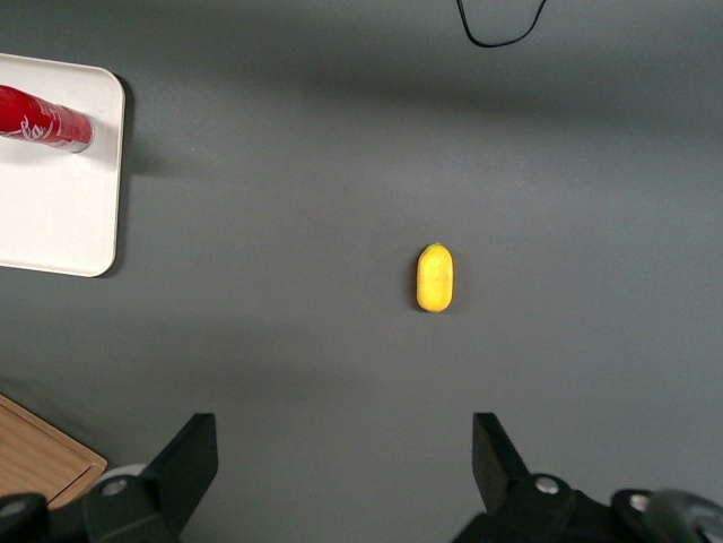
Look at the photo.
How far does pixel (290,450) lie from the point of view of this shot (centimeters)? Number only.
60.9
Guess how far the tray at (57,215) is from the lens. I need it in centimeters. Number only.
56.6
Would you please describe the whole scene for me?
The view looks down on a plain grey surface, with a small yellow object lying near the middle and a pale tray holding a red can at the upper left. Part of a light brown wooden item shows at the lower left, and a thin black cable loops in at the top. Two black gripper fingers reach in from the bottom edge.
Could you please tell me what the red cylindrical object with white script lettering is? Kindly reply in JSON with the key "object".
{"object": "a red drink can"}
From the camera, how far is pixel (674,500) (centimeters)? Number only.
9.8
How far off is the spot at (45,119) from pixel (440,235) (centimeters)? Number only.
47.9
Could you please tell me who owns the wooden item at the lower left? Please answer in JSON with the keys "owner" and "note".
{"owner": null, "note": "The photo does not show who owns the wooden item, so I can't tell."}
